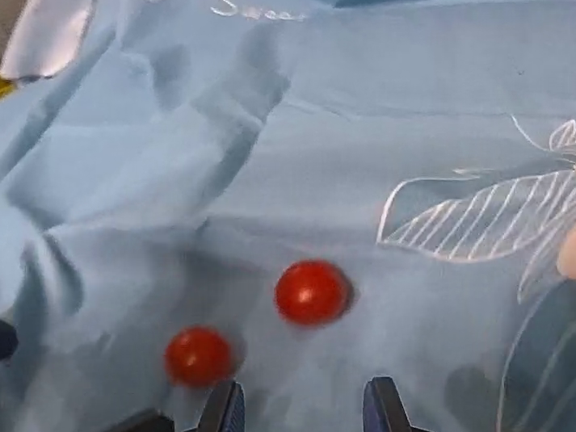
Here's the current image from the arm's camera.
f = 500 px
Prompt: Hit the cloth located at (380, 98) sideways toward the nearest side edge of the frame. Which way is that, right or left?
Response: right

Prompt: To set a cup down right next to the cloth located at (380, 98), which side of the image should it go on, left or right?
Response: right

